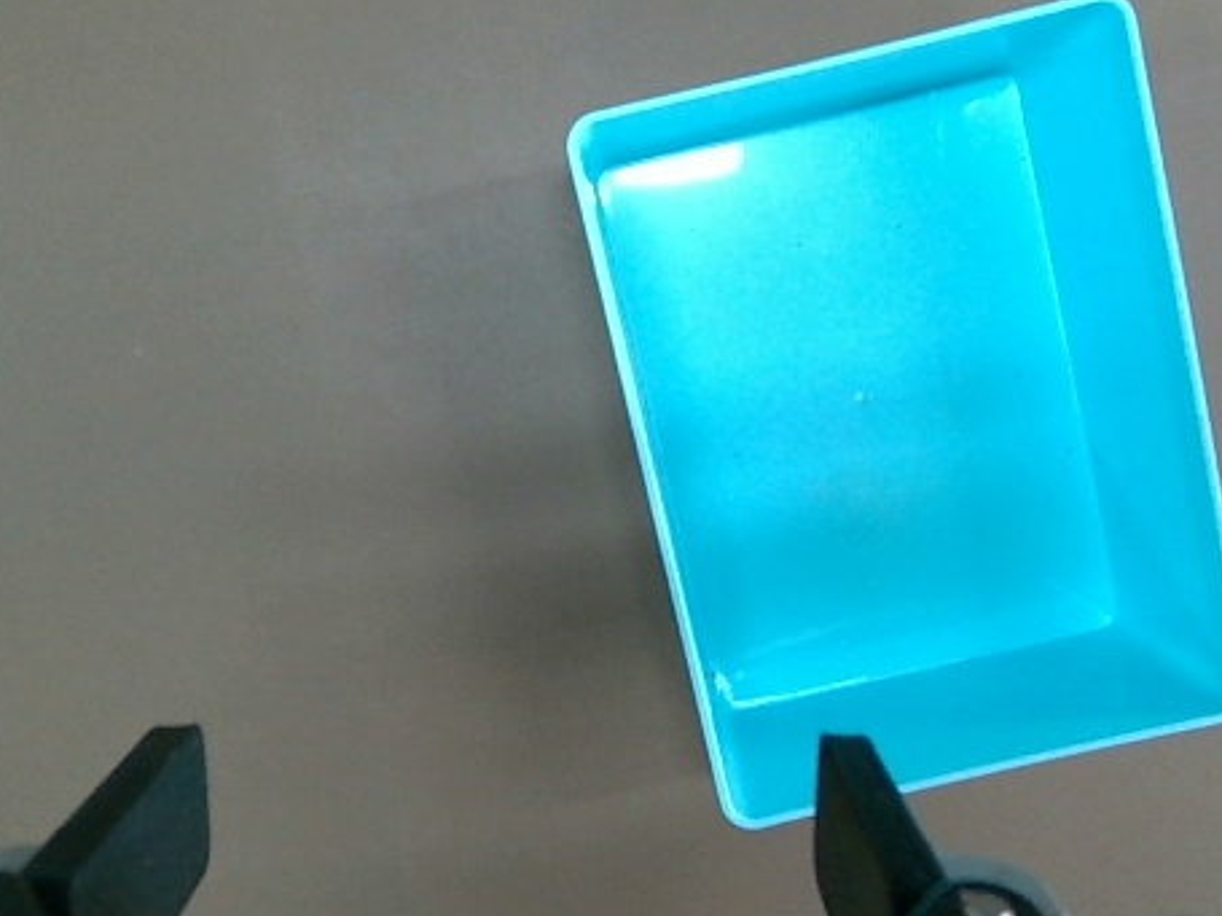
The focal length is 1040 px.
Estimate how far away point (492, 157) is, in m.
0.535
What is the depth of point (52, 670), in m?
0.558
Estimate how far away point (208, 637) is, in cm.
55.6
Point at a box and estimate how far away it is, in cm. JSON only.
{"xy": [1161, 353], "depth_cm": 45.4}
